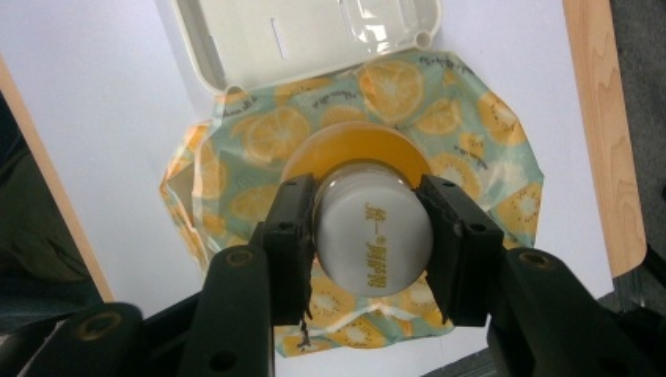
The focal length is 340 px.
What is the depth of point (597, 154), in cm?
39.6
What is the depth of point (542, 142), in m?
0.36
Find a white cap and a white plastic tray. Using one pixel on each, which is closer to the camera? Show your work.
White cap: at (373, 230), depth ≈ 8.9 cm
White plastic tray: at (263, 43), depth ≈ 29.6 cm
Comparison: 8.9 < 29.6
Closer to the camera: white cap
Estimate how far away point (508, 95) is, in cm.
34.4
